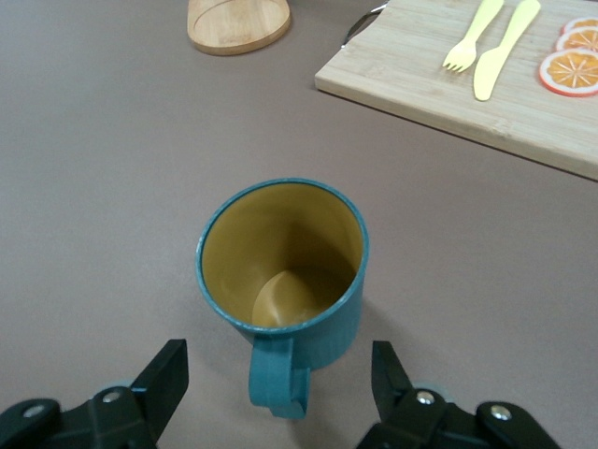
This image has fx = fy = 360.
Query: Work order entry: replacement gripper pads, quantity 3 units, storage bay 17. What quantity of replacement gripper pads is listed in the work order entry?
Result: The listed quantity is 3 units.
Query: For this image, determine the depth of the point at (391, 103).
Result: 344 millimeters
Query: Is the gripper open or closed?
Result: It is open.
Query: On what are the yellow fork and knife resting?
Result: The yellow fork and knife are resting on a light wooden board.
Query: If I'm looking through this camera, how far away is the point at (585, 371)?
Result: 212 millimeters
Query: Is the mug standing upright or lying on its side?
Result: The mug is standing upright.
